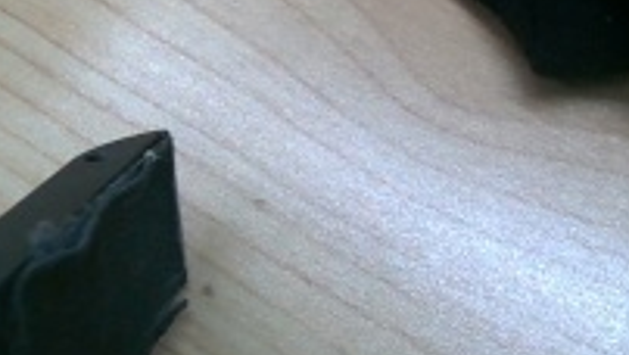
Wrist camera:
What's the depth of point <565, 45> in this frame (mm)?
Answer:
103 millimeters
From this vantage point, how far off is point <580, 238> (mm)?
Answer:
101 millimeters
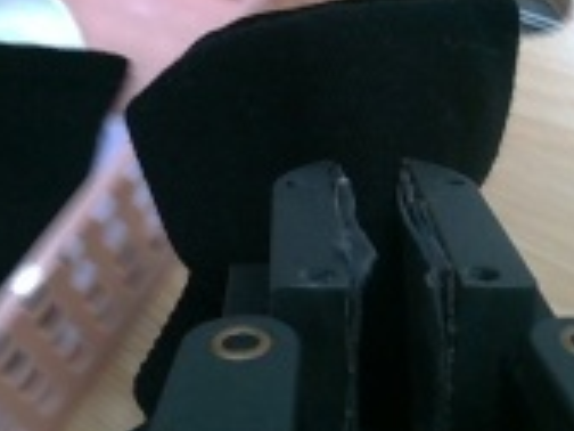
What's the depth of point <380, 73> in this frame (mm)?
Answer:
112 millimeters
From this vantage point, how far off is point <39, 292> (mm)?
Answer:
191 millimeters
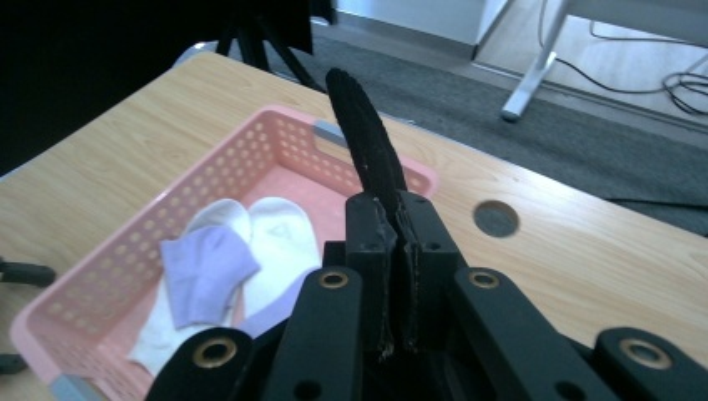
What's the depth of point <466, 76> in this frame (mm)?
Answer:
1558 millimeters
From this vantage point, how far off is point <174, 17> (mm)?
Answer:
874 millimeters
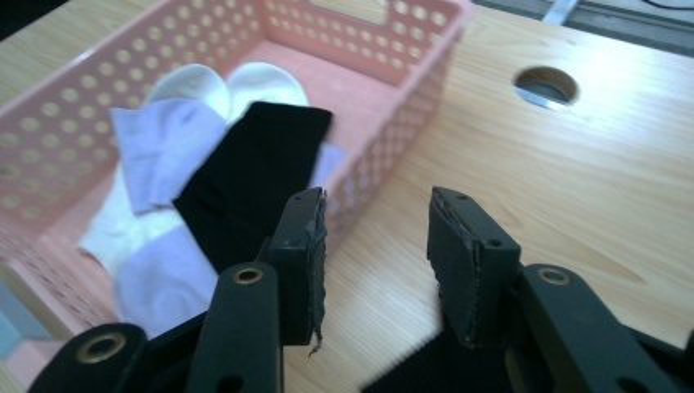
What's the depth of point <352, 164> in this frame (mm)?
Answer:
175 millimeters
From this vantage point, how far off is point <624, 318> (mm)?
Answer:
199 millimeters
